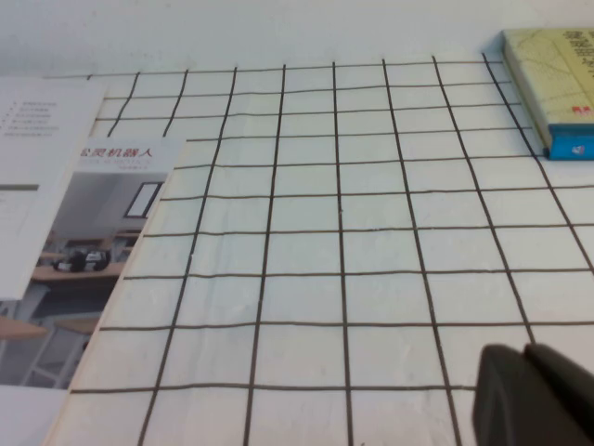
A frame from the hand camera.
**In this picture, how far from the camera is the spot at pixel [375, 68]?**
About 21.5 inches.

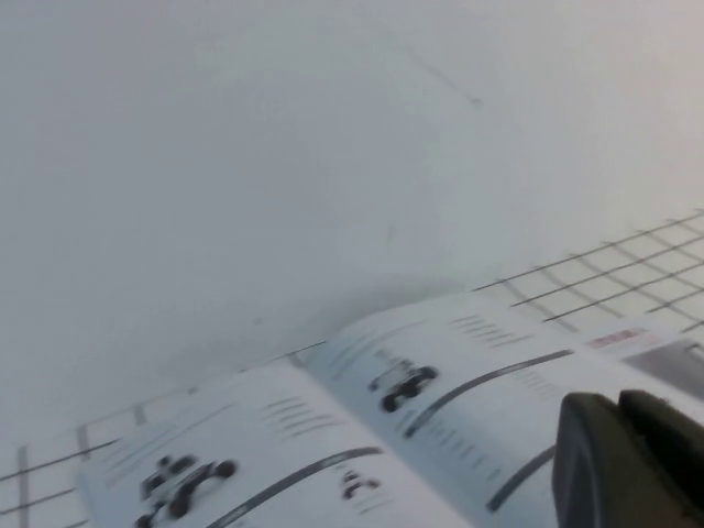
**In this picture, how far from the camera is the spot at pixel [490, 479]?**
About 17.3 inches.

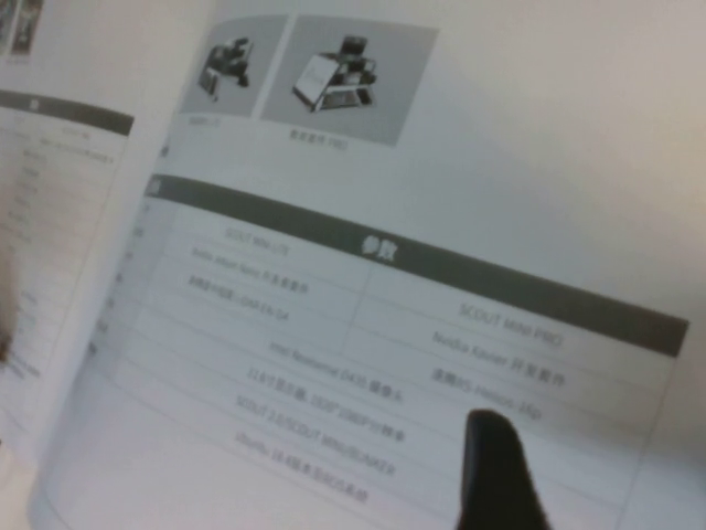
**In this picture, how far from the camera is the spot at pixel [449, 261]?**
About 6.4 inches.

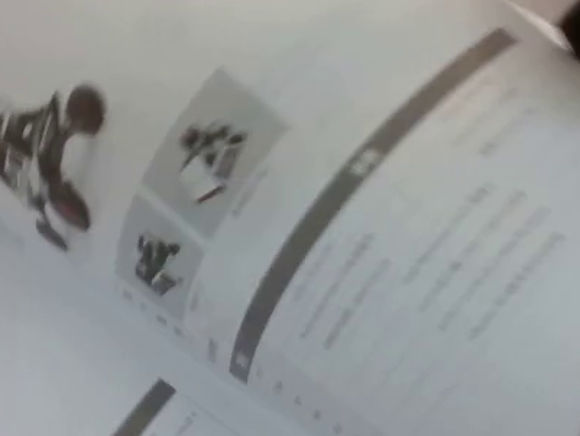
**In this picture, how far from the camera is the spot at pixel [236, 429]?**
About 12.5 inches.

